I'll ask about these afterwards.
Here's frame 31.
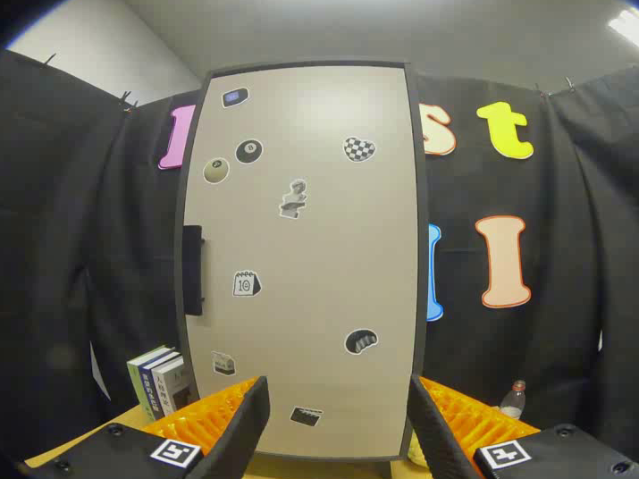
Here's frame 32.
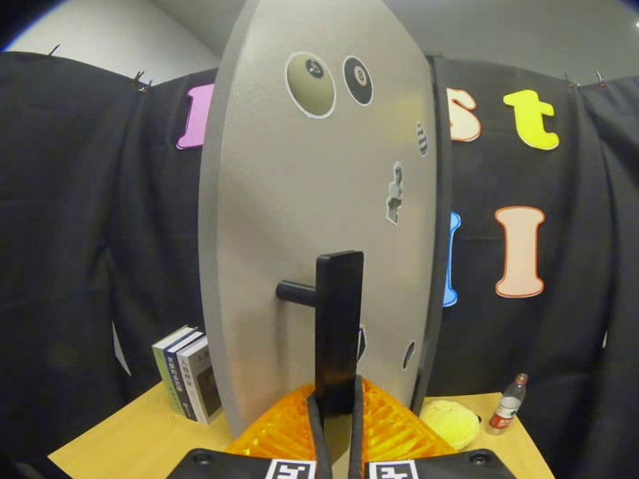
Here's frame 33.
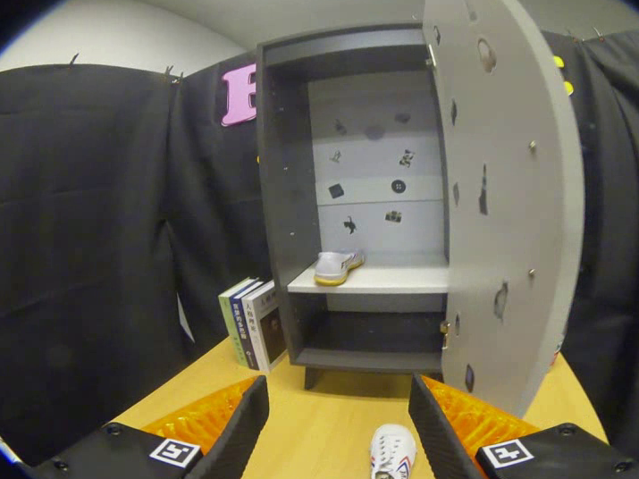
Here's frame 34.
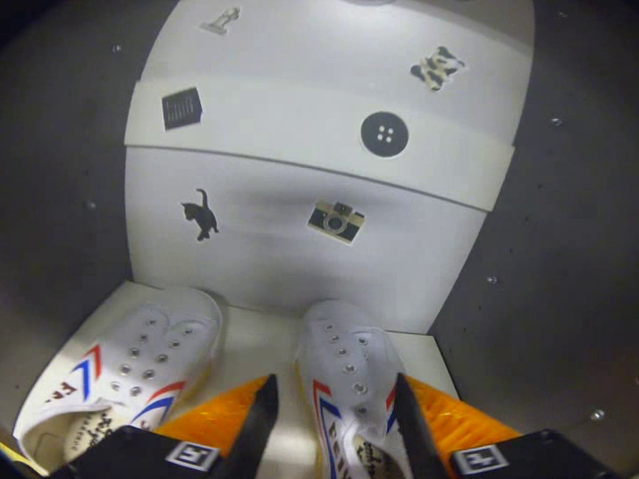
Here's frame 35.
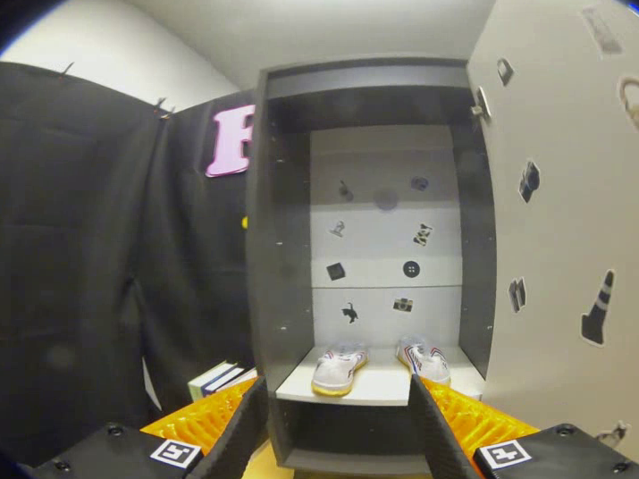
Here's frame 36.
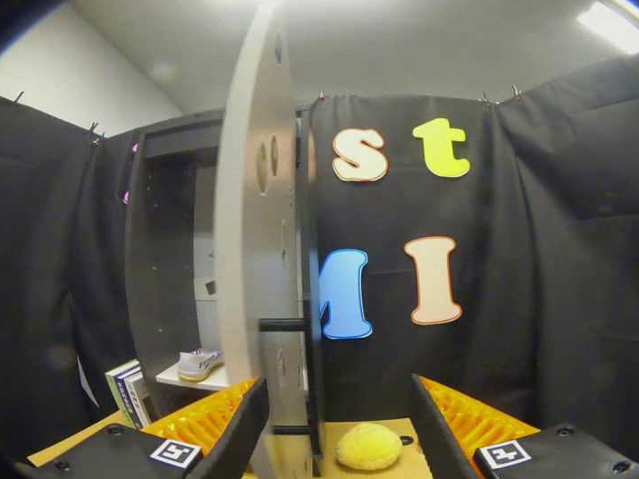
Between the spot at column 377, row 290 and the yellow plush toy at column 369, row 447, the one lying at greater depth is the spot at column 377, row 290.
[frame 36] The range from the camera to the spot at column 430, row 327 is 82 cm.
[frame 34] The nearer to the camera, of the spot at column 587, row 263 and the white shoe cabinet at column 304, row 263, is the spot at column 587, row 263.
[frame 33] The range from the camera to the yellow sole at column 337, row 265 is 57 cm.
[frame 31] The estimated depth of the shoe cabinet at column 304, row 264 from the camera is 41 cm.
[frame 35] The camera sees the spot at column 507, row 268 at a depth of 32 cm.
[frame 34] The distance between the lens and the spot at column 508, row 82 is 18 cm.
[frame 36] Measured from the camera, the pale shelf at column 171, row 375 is 52 cm away.
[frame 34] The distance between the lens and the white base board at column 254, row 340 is 24 cm.
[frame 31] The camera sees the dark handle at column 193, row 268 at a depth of 40 cm.
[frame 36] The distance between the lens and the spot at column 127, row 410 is 55 cm.
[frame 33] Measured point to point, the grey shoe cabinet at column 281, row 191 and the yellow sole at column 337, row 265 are 21 cm apart.
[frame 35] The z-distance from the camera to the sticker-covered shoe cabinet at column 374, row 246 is 66 cm.
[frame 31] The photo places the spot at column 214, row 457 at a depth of 6 cm.
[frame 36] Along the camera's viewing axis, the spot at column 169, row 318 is 63 cm out.
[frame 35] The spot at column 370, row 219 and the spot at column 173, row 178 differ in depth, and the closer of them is the spot at column 370, row 219.
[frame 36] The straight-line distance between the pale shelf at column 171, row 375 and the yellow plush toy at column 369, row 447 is 50 cm.
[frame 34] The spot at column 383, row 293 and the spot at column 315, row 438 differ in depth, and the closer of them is the spot at column 315, row 438.
